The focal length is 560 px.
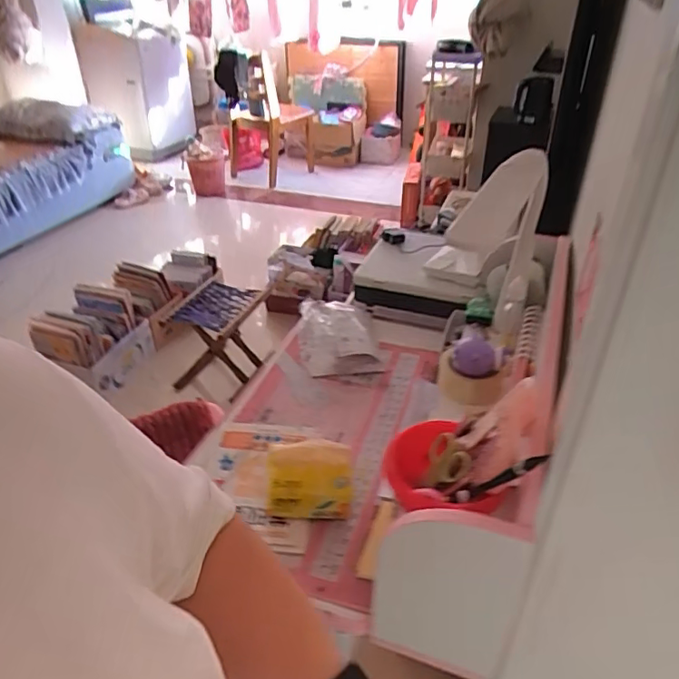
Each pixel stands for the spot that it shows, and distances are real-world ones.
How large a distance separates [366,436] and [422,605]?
293 millimetres

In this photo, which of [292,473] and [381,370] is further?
[381,370]

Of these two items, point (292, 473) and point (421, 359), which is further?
point (421, 359)

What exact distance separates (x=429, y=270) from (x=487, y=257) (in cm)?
16.0

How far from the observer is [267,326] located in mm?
2842

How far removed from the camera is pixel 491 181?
1.101 metres

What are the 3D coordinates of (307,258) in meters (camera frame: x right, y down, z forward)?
(-0.144, -0.363, 2.522)

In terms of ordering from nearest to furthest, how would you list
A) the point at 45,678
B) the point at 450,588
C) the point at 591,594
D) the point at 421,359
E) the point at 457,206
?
the point at 45,678, the point at 591,594, the point at 450,588, the point at 421,359, the point at 457,206

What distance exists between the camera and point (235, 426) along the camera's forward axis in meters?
1.001

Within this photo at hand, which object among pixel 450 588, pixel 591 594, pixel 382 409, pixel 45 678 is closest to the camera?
pixel 45 678

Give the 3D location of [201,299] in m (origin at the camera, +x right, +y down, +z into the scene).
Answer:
(-0.503, -0.147, 2.047)

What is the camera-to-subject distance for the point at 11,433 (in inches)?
7.46

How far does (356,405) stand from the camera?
1104mm

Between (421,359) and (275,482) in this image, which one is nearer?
(275,482)

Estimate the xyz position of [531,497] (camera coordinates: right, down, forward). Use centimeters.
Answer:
(20.1, 16.6, 59.1)

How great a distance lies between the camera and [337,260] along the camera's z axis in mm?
2472

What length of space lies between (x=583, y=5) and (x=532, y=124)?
4.322ft

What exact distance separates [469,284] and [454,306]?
0.070 metres

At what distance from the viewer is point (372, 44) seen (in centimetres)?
257.7

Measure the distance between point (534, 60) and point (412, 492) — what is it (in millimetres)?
1605

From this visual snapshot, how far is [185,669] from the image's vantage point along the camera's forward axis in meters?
0.225

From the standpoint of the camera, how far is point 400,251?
140.0cm

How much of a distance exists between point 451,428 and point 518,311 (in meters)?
0.410
